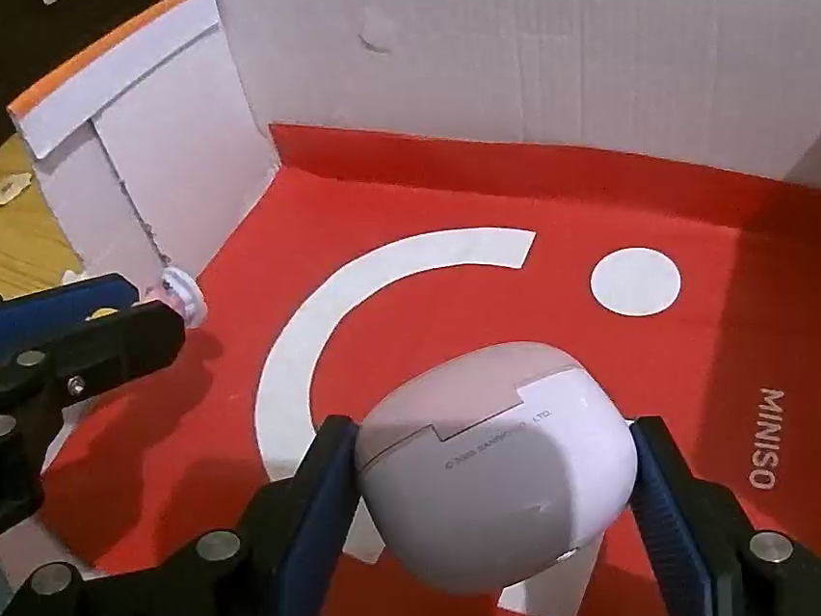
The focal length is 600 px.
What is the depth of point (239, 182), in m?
0.259
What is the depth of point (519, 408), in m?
0.102
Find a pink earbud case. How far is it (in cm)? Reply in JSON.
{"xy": [495, 464], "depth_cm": 9.5}
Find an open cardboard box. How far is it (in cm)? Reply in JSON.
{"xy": [592, 68], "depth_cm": 18.7}
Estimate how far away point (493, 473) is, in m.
0.095
